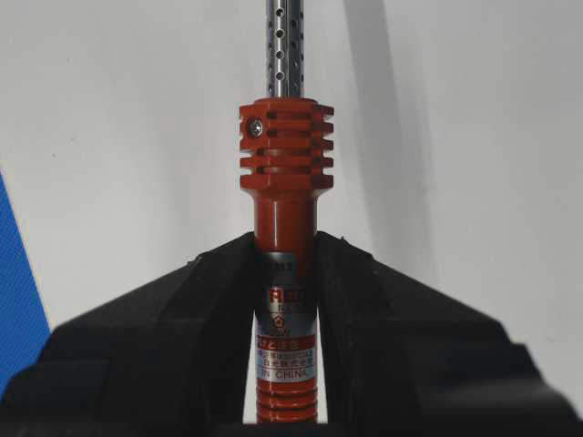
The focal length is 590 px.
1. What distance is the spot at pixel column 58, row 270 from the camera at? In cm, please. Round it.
22 cm
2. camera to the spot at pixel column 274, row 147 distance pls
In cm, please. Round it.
15 cm
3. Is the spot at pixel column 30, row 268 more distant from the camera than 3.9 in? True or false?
true
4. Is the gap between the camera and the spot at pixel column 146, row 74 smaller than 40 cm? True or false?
true
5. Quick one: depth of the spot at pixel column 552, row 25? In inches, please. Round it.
8 in
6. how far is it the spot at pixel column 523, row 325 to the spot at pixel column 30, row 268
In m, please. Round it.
0.19 m
